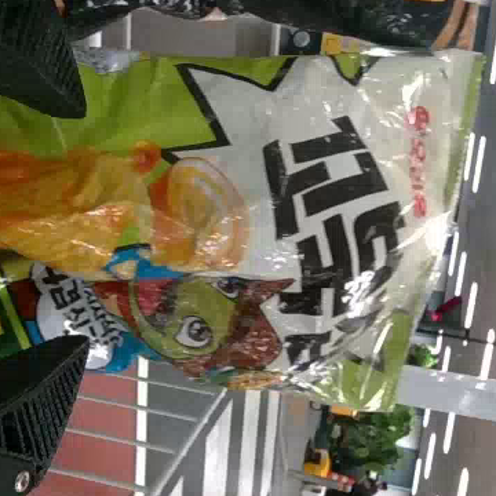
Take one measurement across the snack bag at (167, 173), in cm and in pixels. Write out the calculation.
Actual size ≈ 11.8 cm
Edges: (167, 358), (168, 58)
Size in pixels = √((168 − 167)² + (358 − 58)²) = 300 px
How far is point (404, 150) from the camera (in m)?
0.212
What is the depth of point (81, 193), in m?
0.175
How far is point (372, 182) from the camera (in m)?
0.206
